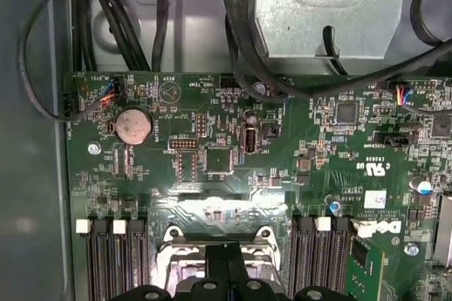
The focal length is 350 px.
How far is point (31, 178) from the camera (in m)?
0.17
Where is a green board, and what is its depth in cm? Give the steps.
Pixel: (228, 164)
Edges: (67, 128), (438, 209)
Size in the image = √((438 − 67)² + (209 − 128)²) = 380 px
Actual size ≈ 23.0 cm
Depth = focal length × actual size ÷ size in the image = 350 × 23.0 ÷ 380 = 21.2 cm
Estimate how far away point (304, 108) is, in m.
0.20
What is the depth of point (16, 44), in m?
0.15
